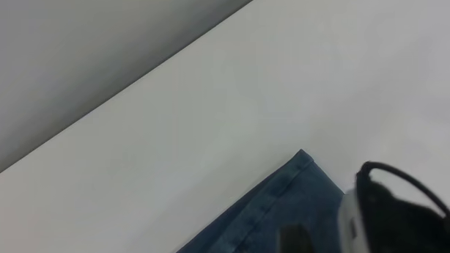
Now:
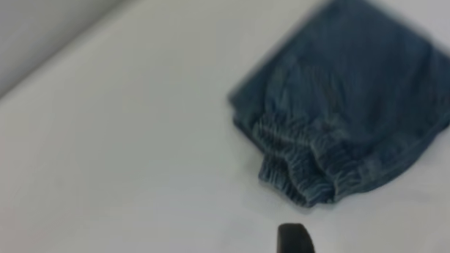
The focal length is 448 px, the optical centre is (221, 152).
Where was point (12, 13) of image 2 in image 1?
out of view
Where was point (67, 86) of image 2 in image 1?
out of view
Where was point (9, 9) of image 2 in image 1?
out of view
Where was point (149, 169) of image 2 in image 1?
out of view
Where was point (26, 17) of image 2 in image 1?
out of view
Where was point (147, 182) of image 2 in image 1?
out of view
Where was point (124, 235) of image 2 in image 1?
out of view
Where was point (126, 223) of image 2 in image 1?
out of view
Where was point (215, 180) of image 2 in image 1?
out of view
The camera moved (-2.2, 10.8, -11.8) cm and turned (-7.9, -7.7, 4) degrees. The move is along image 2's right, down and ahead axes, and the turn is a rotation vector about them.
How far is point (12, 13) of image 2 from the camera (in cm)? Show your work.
In image 1: out of view, so can't triangulate
Estimated depth: about 54.3 cm
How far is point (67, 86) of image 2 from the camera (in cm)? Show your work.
In image 1: out of view, so can't triangulate
Estimated depth: about 58.7 cm
